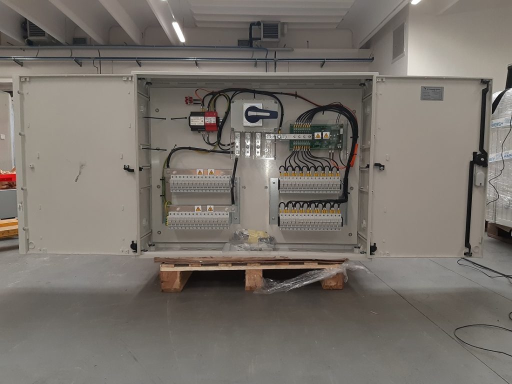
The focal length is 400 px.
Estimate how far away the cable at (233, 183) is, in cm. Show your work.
Endpoints: (235, 157), (232, 204)
Physical span ≈ 22.5 cm
Span in the image = sqrt((235 - 232)^2 + (204 - 157)^2) = 47 px
Depth = focal length * physical span / span in the image = 400 * 22.5 / 47 = 191.5 cm
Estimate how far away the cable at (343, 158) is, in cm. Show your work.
Endpoints: (342, 149), (342, 168)
Physical span ≈ 8.9 cm
Span in the image = 168 - 149 = 19 px
Depth = focal length * physical span / span in the image = 400 * 8.9 / 19 = 187.4 cm
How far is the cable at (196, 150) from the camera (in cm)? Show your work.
Endpoints: (165, 166), (230, 151)
Physical span ≈ 31.7 cm
Span in the image = sqrt((230 - 165)^2 + (166 - 151)^2) = 67 px
Depth = focal length * physical span / span in the image = 400 * 31.7 / 67 = 189.3 cm
